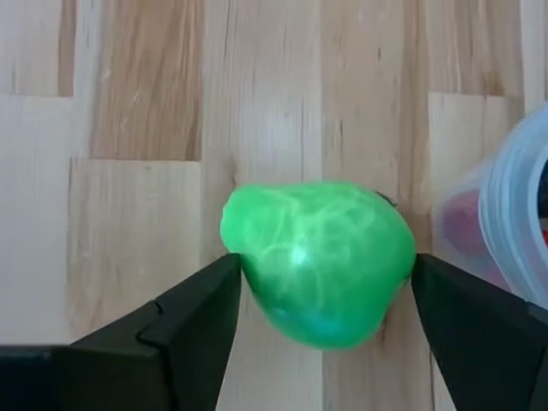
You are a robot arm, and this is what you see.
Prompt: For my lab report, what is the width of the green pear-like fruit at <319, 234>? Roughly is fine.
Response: 5 cm

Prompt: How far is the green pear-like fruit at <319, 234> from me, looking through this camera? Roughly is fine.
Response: 10 cm

